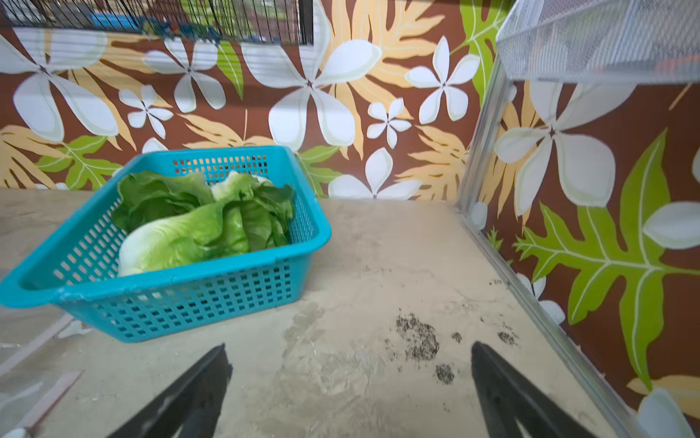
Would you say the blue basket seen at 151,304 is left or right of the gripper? Left
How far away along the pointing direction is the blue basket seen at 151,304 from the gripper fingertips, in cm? 10.9 cm
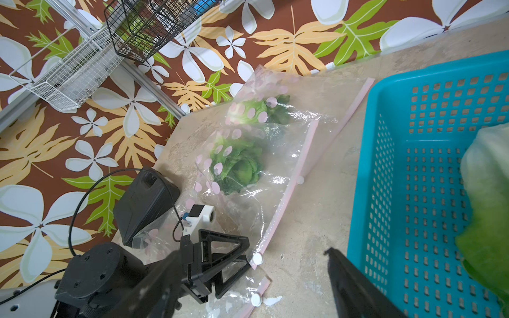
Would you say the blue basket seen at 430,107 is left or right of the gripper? Right
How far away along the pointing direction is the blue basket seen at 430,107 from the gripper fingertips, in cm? 19.5 cm
